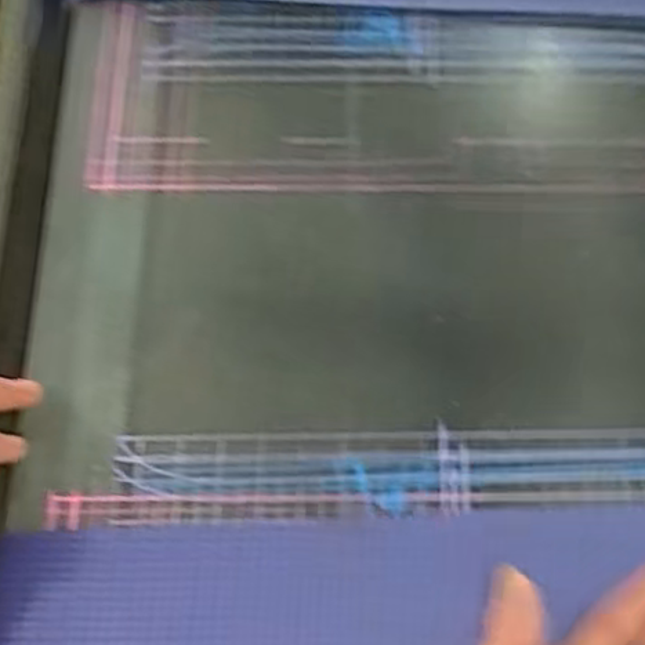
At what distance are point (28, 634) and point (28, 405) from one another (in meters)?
0.107

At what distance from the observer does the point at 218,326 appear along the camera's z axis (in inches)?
18.82

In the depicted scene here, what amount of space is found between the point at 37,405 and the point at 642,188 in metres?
0.330

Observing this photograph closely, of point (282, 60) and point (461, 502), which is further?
point (282, 60)

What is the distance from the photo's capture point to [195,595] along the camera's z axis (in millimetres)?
425

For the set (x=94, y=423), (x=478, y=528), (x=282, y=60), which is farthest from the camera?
(x=282, y=60)

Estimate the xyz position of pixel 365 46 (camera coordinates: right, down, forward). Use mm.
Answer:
(26, -157, 539)

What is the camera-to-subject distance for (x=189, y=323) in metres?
0.478

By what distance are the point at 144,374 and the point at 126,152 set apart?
0.128m

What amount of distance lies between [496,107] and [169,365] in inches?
8.81

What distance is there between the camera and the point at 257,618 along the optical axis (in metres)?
0.419

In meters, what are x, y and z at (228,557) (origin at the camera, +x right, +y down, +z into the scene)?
(-0.043, 0.110, 0.430)

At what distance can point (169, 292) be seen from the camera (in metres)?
0.484

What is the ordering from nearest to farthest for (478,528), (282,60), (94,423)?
1. (478,528)
2. (94,423)
3. (282,60)

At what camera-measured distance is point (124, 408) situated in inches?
18.33

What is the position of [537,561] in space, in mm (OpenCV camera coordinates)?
(98, 109, 408)

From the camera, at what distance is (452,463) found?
438 millimetres

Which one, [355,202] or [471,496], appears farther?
[355,202]

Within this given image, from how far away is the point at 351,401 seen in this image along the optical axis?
1.560 feet

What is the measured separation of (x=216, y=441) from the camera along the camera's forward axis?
17.79 inches

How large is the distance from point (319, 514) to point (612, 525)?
13.8 cm

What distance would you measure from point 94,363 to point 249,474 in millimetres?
99
